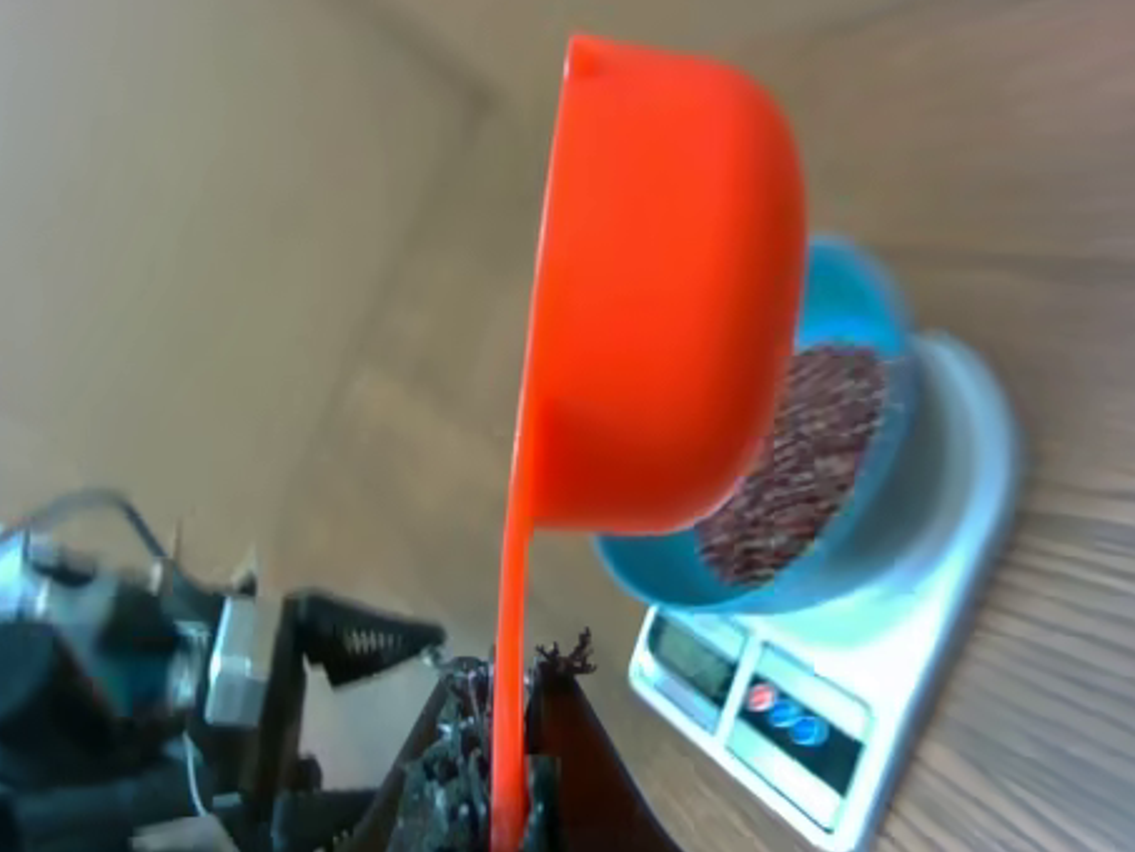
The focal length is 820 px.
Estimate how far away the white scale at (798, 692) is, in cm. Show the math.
Actual span ≈ 19.6 cm
Opposite edges: (725, 766), (1017, 429)
Span in pixels = sqrt((1017 - 725)^2 + (766 - 429)^2) = 446 px
Depth = focal length * actual span / span in pixels = 820 * 19.6 / 446 = 36.0 cm
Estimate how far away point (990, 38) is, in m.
0.442
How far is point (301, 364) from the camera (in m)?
1.059
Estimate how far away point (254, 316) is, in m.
1.014
